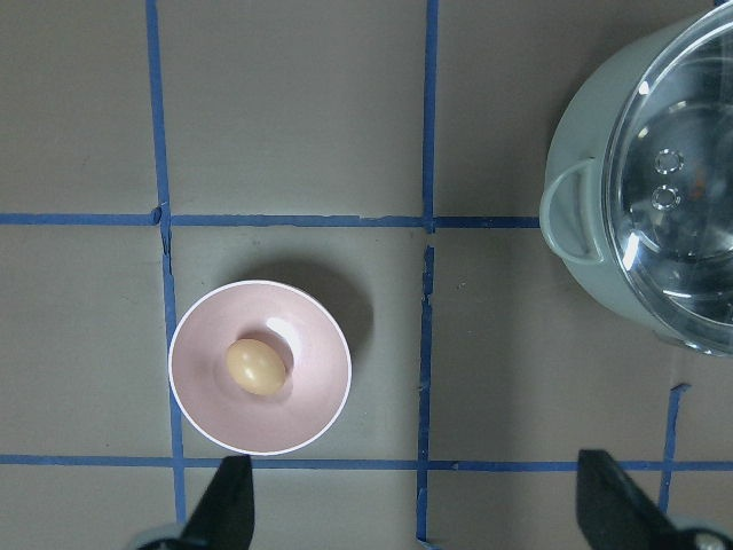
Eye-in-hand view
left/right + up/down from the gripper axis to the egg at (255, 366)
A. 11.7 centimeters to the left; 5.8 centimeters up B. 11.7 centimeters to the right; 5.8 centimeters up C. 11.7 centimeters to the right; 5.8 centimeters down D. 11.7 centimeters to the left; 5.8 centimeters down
D
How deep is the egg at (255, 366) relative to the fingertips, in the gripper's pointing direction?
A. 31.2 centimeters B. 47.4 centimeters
A
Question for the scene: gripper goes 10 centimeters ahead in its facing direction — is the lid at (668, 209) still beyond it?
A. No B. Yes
B
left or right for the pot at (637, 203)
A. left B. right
B
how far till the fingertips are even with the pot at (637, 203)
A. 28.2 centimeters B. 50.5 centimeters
A
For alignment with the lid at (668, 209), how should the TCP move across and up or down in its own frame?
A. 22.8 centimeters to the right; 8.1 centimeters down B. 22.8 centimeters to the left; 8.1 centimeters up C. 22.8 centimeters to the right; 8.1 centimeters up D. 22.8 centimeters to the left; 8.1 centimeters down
C
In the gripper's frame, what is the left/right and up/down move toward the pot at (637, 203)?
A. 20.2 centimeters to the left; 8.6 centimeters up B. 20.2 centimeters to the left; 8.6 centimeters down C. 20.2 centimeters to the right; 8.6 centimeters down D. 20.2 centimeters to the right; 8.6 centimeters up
D
